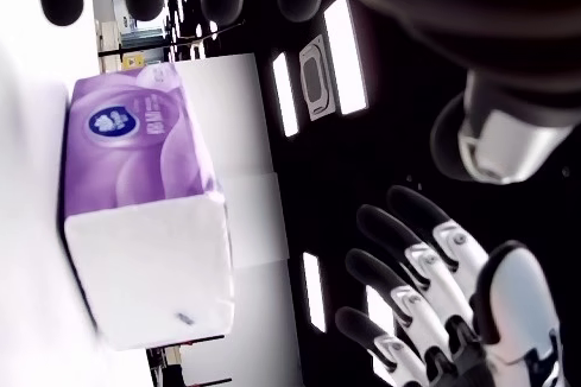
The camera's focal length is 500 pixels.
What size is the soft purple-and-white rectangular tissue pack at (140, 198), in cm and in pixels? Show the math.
True size ~ 15.6 cm
Edge pixels: (118, 72), (166, 346)
Apparent size = sqrt((166 - 118)**2 + (346 - 72)**2) = 278 px
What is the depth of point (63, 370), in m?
0.154
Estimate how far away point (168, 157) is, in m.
0.215
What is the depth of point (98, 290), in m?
0.216
